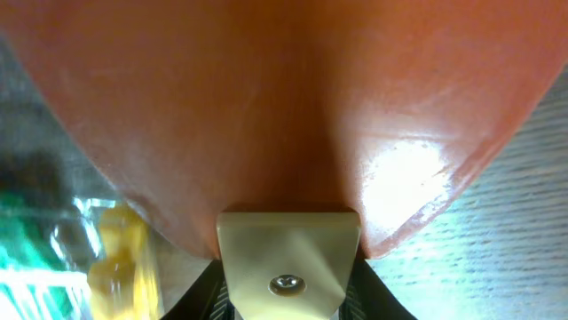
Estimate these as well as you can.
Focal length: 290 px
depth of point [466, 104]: 68mm
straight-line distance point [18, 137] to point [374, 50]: 90mm
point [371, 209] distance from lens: 84mm
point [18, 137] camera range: 73mm
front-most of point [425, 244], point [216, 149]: point [216, 149]
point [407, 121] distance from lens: 70mm
